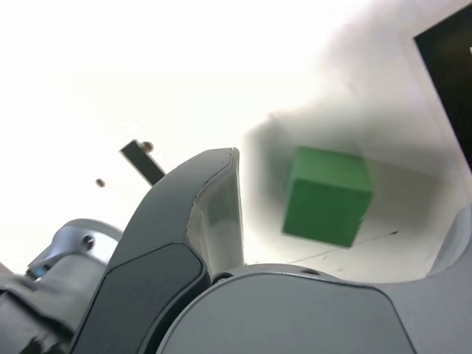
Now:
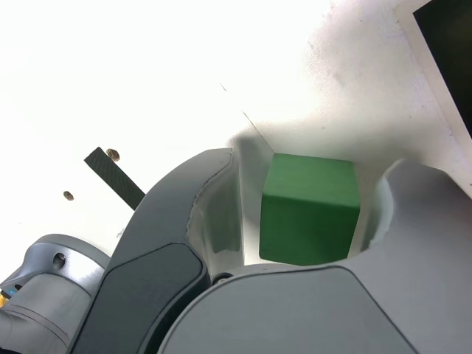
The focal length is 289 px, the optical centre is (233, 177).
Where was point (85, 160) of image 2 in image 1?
[119, 151]
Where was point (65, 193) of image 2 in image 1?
[97, 181]
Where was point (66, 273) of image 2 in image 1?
[93, 255]
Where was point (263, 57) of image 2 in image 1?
[288, 67]
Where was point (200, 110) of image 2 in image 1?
[230, 110]
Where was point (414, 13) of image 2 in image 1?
[414, 38]
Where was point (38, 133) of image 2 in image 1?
[79, 125]
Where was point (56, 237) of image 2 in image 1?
[83, 221]
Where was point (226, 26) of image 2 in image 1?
[258, 41]
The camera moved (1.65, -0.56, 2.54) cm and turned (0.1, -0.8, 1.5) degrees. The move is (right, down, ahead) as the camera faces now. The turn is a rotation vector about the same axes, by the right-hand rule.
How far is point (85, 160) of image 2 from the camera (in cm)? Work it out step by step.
Same point in image 1: (119, 151)
Lens distortion: small
With the camera's turn undone = (119, 151) rotated by (-0.1, 0.8, -1.5) degrees = (123, 155)
Shift in x = 123 − 85 = 38 px
Pixels from centre = 123 − 233 = -110 px
Depth = (focal length × move right − pixels from centre × move ahead) / shift = (289 × 1.65 − (-110) × 2.54) / 38 = (476.85 − (-279.4)) / 38 = 756.25 / 38 = 19.9 cm
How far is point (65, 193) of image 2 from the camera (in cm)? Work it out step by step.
Same point in image 1: (97, 181)
Lens distortion: small
With the camera's turn undone = (97, 181) rotated by (-0.1, 0.8, -1.5) degrees = (102, 185)
Shift in x = 102 − 65 = 37 px
Pixels from centre = 102 − 233 = -131 px
Depth = (focal length × move right − pixels from centre × move ahead) / shift = (289 × 1.65 − (-131) × 2.54) / 37 = (476.85 − (-332.74)) / 37 = 809.59 / 37 = 21.9 cm
